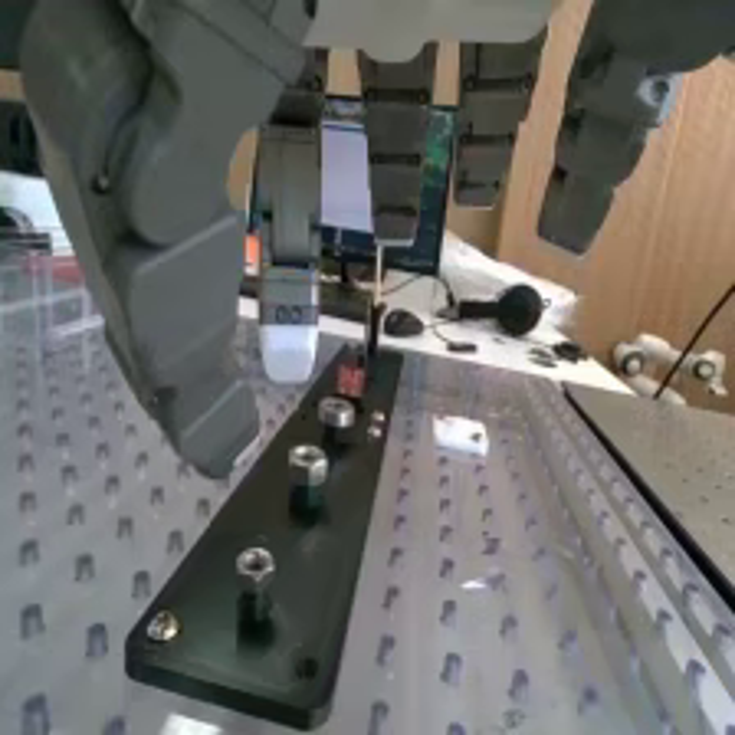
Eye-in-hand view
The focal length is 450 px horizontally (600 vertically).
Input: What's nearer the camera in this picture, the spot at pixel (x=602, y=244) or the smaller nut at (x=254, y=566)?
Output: It's the smaller nut at (x=254, y=566).
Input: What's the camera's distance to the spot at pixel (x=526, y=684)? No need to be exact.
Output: Approximately 162 mm.
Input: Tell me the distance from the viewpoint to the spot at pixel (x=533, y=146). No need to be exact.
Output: Close to 2513 mm.
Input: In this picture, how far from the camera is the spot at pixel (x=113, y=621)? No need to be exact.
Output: About 161 mm from the camera.
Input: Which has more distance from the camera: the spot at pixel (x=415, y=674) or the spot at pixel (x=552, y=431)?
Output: The spot at pixel (x=552, y=431).
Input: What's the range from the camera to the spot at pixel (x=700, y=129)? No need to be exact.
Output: It's 2502 mm away.
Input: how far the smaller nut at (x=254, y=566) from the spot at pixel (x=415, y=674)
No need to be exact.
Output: Looks like 65 mm.
